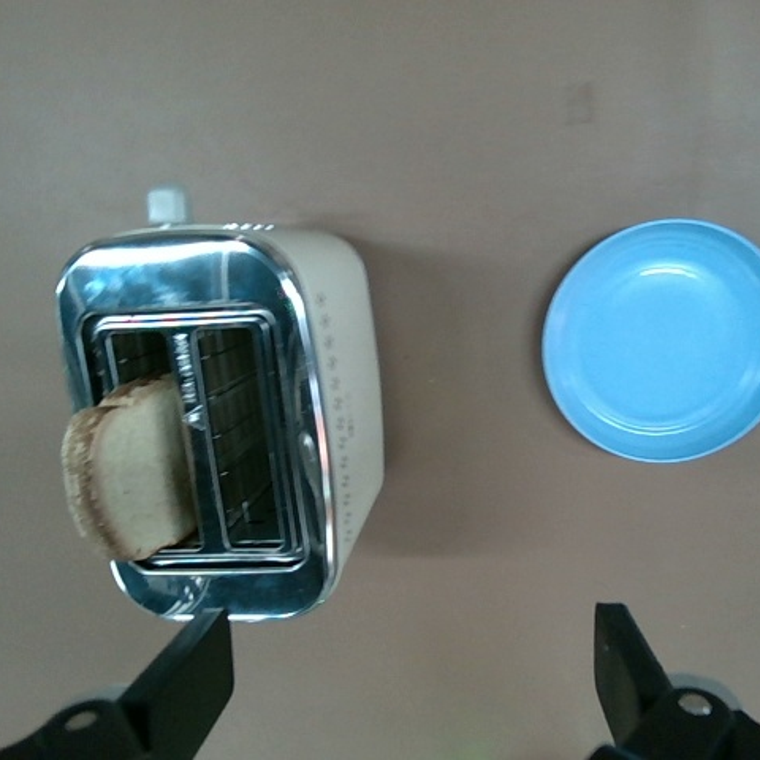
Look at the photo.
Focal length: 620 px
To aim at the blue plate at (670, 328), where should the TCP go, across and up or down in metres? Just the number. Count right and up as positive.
[+0.186, +0.080]
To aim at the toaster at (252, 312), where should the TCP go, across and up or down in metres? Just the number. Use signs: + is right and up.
[-0.103, +0.088]
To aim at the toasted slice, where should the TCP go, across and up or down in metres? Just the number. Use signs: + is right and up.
[-0.175, +0.011]
